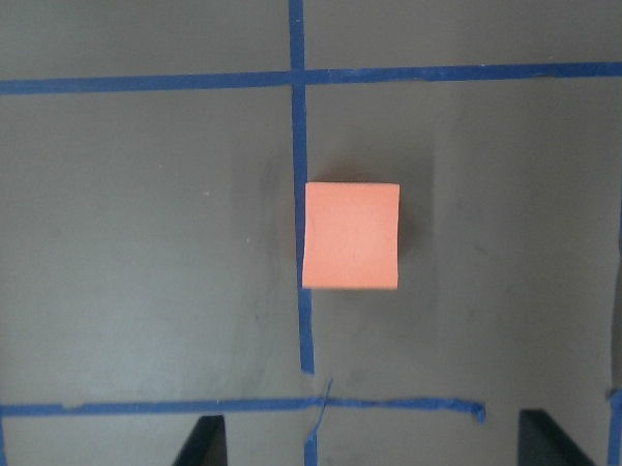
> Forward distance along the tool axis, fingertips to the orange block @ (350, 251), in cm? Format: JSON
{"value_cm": 13.8}
